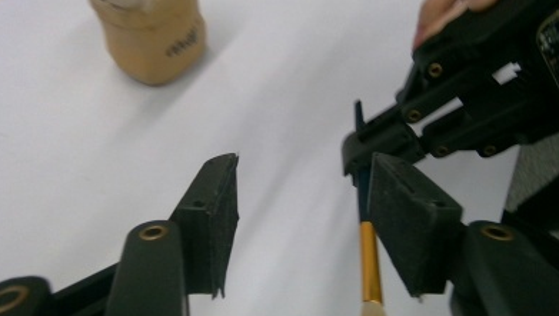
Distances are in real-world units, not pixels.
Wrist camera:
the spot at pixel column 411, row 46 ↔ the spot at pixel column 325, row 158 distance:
15 centimeters
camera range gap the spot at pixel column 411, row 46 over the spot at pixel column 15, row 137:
7 centimeters
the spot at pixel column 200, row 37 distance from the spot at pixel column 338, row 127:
14 centimeters
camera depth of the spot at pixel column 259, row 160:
24 centimeters
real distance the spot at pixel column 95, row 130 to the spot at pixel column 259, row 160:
13 centimeters
